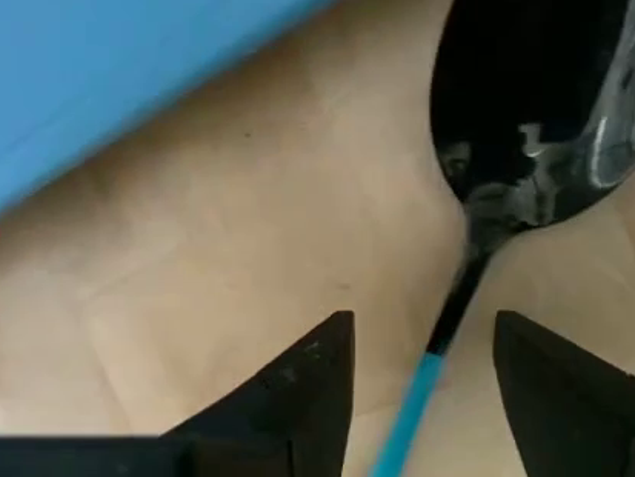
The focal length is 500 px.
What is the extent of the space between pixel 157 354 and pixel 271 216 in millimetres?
55

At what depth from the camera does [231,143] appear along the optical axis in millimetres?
127

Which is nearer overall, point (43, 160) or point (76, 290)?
point (43, 160)

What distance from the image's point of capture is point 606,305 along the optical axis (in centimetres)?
9.7

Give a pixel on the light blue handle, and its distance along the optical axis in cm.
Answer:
(408, 411), 11.9 cm

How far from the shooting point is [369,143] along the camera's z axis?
0.371 feet

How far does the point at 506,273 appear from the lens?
0.344ft

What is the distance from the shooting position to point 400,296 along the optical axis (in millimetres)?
115

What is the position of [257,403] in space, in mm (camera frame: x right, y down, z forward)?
(-8, 22, 68)

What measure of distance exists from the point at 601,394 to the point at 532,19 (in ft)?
0.216

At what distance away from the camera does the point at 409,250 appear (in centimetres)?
11.3

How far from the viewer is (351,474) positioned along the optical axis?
5.03 inches

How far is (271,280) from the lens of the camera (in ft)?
0.422

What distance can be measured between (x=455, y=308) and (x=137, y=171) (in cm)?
9.0

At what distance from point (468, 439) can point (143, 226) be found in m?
0.101

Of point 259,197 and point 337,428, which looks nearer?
point 337,428

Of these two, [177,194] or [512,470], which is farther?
[177,194]

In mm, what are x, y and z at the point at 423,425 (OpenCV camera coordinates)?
(26, 46, 118)

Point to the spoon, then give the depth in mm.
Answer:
[565,80], 86 mm
